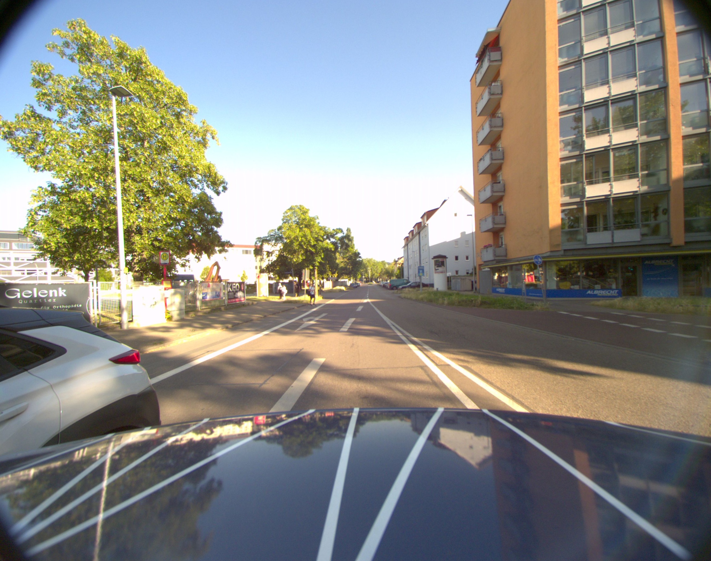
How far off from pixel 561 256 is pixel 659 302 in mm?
4579

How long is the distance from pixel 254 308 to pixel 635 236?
75.4ft

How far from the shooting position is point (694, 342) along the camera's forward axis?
6528mm

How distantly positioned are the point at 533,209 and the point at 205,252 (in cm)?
2238

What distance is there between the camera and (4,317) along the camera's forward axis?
6618 millimetres

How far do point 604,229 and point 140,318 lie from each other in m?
24.7

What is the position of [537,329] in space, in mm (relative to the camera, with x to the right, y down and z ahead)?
(6121, 1568, 8458)

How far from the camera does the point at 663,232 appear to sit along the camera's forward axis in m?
13.7

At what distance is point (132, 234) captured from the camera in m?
13.0

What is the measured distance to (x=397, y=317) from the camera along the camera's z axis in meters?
11.6

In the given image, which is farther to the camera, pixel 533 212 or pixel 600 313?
pixel 533 212

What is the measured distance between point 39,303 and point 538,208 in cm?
2440

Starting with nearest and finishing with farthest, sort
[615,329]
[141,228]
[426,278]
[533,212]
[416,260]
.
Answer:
[615,329] → [141,228] → [533,212] → [426,278] → [416,260]

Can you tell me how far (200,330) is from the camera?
9504 millimetres

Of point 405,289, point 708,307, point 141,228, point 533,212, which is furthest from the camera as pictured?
point 405,289

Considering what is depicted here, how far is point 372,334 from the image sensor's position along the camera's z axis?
26.7 feet

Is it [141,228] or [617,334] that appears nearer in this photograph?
[617,334]

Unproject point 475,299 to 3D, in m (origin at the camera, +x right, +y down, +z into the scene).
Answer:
(7.56, 1.01, 15.87)

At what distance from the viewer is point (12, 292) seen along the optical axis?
6766 millimetres

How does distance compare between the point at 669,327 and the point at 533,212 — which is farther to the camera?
the point at 533,212

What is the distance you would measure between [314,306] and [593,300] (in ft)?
59.6

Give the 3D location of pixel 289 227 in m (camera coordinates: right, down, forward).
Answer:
(-6.87, -5.68, 25.52)

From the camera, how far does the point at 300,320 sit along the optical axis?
12.0 metres
